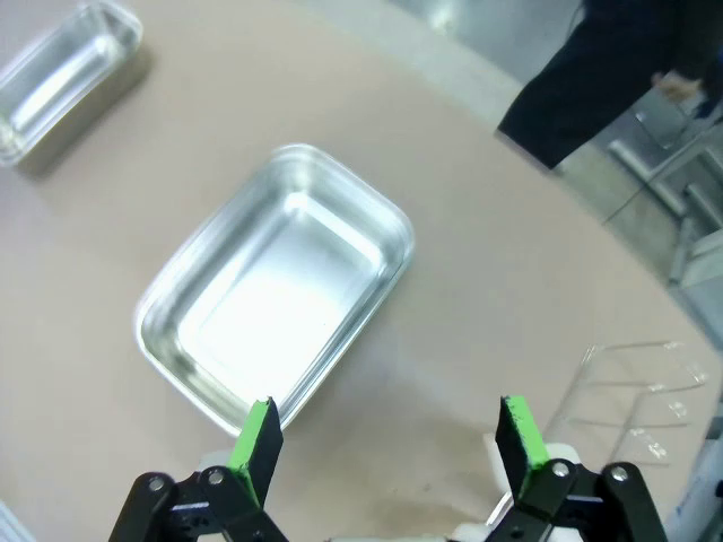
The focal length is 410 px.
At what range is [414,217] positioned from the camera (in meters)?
0.347

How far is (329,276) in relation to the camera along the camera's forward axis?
0.327 meters

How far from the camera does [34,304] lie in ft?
0.956

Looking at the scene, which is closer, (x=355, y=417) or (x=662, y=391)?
(x=355, y=417)

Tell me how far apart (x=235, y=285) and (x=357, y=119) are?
0.187 metres

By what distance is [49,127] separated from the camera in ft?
0.907

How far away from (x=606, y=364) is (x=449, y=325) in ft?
0.553

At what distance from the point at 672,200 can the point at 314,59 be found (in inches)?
71.72

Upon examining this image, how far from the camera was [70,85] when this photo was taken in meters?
0.338

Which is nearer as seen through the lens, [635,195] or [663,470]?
[663,470]

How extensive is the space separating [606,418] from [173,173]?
18.18 inches

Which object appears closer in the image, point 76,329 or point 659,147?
point 76,329

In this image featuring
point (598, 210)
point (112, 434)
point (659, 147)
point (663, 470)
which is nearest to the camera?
point (112, 434)

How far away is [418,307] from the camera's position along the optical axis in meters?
0.331

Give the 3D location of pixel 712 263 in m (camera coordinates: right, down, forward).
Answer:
(1.442, -0.076, 1.239)

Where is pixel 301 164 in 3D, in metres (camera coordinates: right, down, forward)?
(-0.052, -0.100, 0.336)

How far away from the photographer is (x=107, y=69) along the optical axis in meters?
0.294

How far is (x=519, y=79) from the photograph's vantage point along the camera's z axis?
1.541 metres

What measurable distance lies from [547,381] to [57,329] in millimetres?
439

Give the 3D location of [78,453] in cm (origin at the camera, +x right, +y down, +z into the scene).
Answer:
(-24.5, 14.8, 27.1)

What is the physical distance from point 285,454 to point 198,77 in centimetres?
36.1

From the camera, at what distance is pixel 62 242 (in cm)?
30.6

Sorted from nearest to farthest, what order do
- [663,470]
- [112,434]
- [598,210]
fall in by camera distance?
1. [112,434]
2. [663,470]
3. [598,210]
